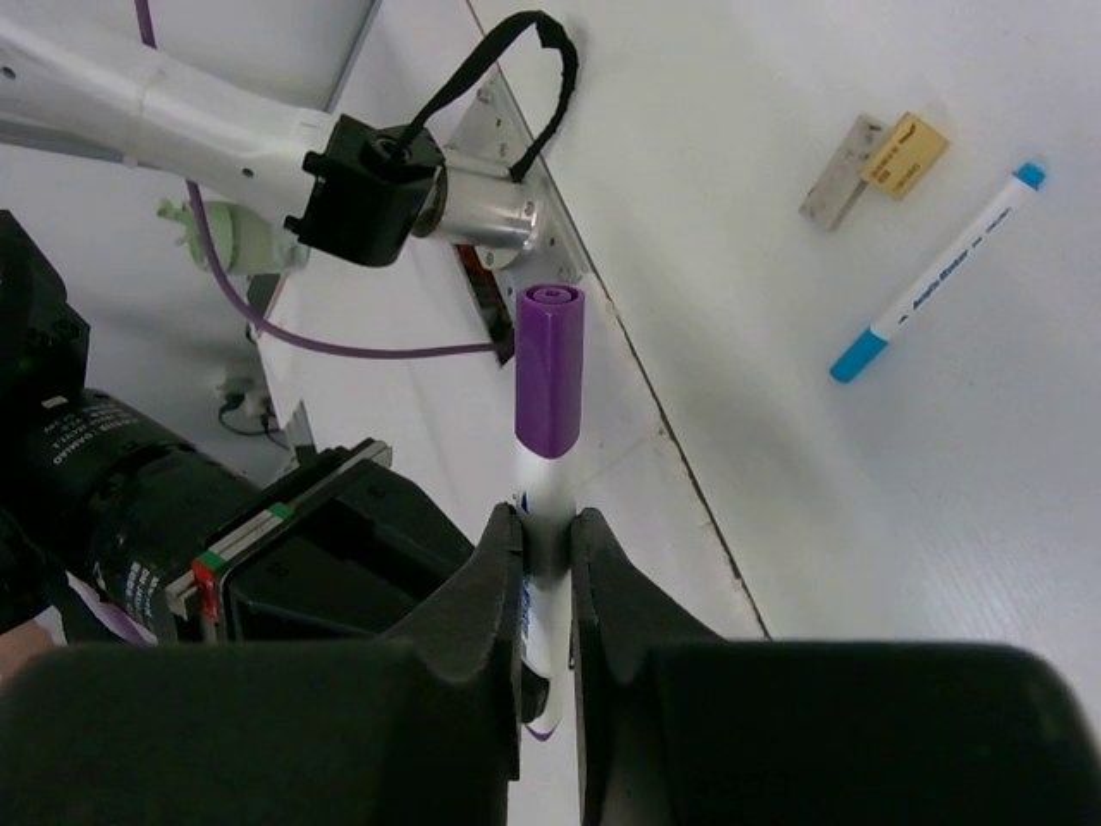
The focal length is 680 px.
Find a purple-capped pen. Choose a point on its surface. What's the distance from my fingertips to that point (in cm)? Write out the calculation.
Where the fingertips would meet: at (550, 519), depth: about 14.9 cm
Purple-capped pen: at (547, 310), depth: about 10.8 cm
Ahead = object depth - fingertip depth = 10.8 - 14.9 = -4.1 cm
Right of the fingertips: about 0.0 cm
Down from the fingertips: about -3.9 cm
Straight-line distance = sqrt(ahead^2 + right^2 + down^2) = sqrt((-4.1)^2 + 0.0^2 + (-3.9)^2) = 5.7 cm
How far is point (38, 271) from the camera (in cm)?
23.0
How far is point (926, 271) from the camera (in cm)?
31.1
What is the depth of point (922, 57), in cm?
31.1
